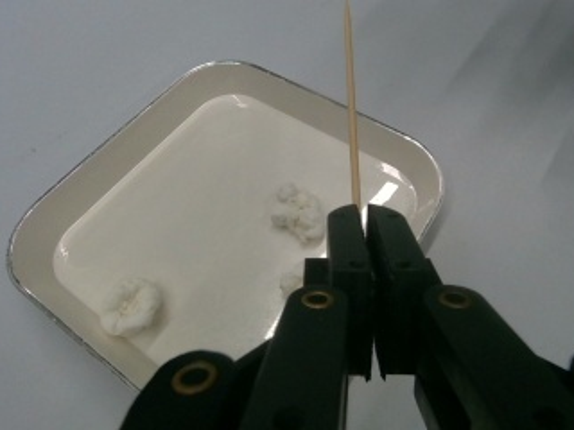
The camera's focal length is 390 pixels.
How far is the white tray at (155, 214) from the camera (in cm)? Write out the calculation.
Actual size ≈ 15.0 cm
Edges: (80, 341), (324, 98)
Size in the image = √((324 − 80)² + (341 − 98)²) = 344 px
Distance from the camera = focal length × actual size ÷ size in the image = 390 × 15.0 ÷ 344 = 17.0 cm
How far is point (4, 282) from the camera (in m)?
0.174
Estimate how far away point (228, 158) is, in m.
0.202
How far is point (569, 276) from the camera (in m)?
0.169
